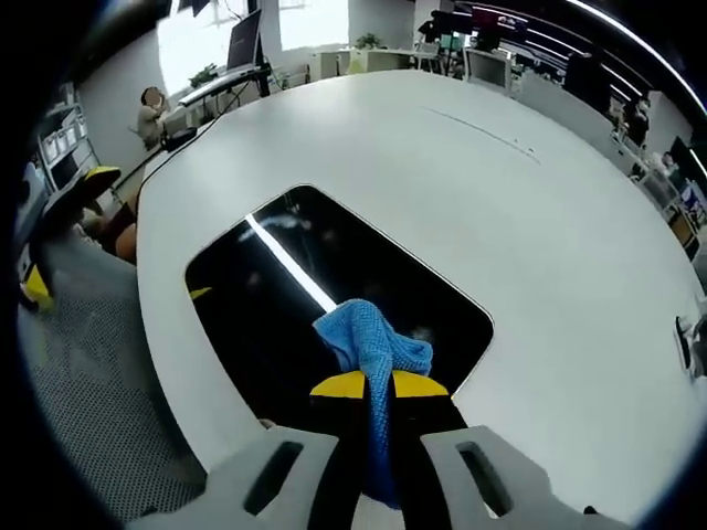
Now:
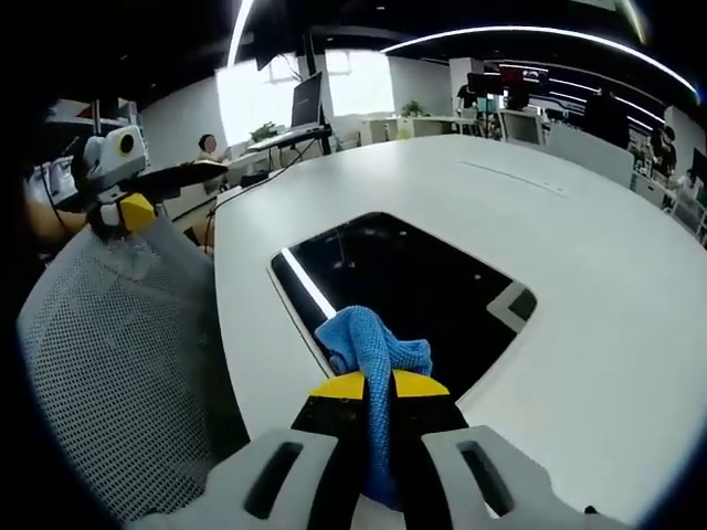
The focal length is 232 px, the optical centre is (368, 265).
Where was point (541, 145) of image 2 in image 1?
[507, 88]
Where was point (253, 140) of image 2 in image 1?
[192, 87]
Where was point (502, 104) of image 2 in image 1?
[467, 42]
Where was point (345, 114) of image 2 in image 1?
[294, 47]
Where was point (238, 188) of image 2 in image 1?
[164, 153]
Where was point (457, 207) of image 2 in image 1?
[406, 173]
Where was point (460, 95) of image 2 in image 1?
[422, 30]
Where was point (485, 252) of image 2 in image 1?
[437, 250]
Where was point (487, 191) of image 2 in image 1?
[445, 148]
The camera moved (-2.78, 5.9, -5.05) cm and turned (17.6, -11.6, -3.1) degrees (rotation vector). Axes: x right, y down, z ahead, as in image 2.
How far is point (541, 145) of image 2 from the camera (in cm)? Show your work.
Same point in image 1: (507, 88)
Lens distortion: too large to triangulate
Estimated depth ≈ 134.5 cm
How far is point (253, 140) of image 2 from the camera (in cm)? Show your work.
Same point in image 1: (192, 87)
Lens distortion: too large to triangulate
Estimated depth ≈ 232.1 cm
